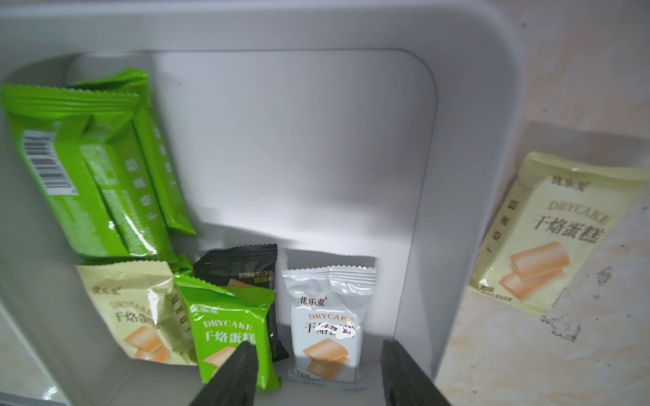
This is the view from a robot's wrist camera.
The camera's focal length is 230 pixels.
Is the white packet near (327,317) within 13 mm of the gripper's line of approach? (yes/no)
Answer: No
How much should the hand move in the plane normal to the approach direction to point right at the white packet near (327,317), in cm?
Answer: Move 0.3 cm to the right and 2.5 cm down.
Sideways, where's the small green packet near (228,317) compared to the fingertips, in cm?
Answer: Close to 4.8 cm to the left.
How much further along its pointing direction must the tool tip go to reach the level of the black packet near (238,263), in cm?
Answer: 4.4 cm.
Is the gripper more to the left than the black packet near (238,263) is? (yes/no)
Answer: No
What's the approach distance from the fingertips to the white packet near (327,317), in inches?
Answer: About 1.3 in along the axis.
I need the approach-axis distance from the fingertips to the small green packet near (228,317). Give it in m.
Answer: Estimated 0.019 m.
